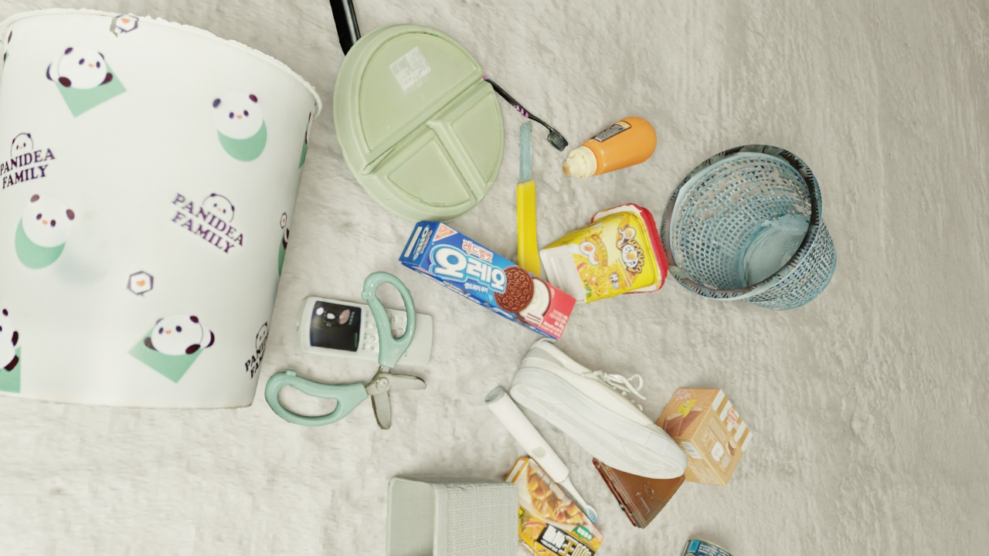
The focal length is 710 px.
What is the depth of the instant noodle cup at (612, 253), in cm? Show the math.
Edge pixels: (545, 274), (660, 241)
True size: about 15.1 cm
Size in the image = sqrt((660 - 545)^2 + (274 - 241)^2) = 120 px
Depth = focal length * true size / size in the image = 710 * 15.1 / 120 = 89.3 cm
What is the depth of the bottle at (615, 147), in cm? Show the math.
Edge pixels: (564, 173), (654, 128)
True size: about 13.5 cm
Size in the image = sqrt((654 - 564)^2 + (173 - 128)^2) = 101 px
Depth = focal length * true size / size in the image = 710 * 13.5 / 101 = 94.9 cm
